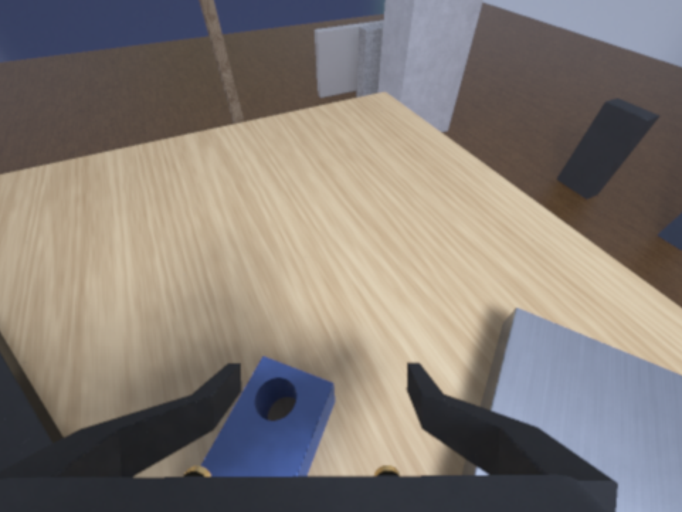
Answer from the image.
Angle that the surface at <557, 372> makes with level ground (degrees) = 0°
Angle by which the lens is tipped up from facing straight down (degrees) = 41°
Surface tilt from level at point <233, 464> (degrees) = 0°
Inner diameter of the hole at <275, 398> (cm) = 2.1 cm
